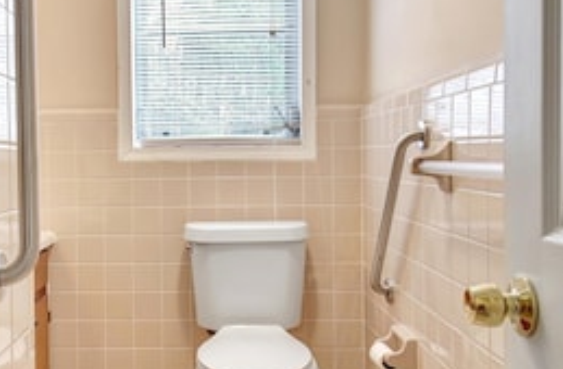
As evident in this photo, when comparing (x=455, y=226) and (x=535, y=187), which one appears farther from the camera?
(x=455, y=226)

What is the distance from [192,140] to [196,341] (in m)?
0.82

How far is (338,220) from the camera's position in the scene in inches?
93.3

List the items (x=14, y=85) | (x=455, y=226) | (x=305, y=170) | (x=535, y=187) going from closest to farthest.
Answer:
1. (x=535, y=187)
2. (x=14, y=85)
3. (x=455, y=226)
4. (x=305, y=170)

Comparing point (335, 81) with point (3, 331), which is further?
point (335, 81)

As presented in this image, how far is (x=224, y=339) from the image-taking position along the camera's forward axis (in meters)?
1.99

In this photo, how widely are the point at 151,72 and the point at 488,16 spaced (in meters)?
1.36

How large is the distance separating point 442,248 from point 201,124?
112cm

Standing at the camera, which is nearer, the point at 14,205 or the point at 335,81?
the point at 14,205

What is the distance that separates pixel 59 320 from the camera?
2.21m

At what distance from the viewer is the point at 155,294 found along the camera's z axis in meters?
2.27

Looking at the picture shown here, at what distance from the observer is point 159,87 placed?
2.32 meters

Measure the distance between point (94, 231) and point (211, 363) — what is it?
2.60 ft

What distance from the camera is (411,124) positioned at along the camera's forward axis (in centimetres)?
187

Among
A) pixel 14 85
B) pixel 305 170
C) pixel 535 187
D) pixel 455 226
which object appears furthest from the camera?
pixel 305 170

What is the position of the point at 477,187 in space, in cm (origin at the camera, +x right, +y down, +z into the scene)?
(43, 1, 143)

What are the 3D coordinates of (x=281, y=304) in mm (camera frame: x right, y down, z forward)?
(-20, 451, 2193)

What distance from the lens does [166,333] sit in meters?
2.28

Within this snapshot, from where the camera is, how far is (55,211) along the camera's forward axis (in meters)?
2.20

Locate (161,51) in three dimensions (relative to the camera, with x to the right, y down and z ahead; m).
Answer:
(-0.51, -0.55, 2.31)

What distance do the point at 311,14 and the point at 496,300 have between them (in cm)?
185

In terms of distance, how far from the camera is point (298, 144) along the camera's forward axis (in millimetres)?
2385

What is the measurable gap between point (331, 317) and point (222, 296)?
1.57 feet
